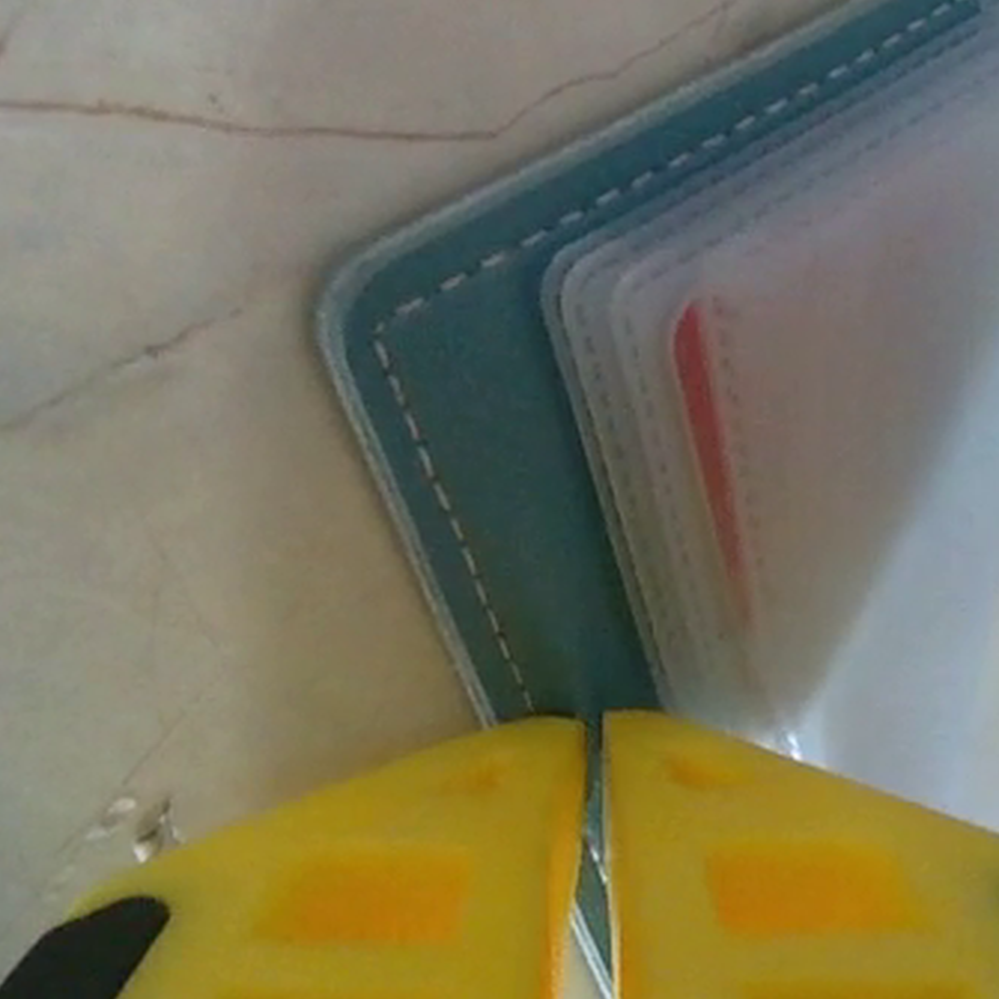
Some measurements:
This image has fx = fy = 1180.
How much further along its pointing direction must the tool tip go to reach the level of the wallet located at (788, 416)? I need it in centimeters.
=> 0.5cm
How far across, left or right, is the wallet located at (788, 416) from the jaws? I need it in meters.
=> right 0.015m
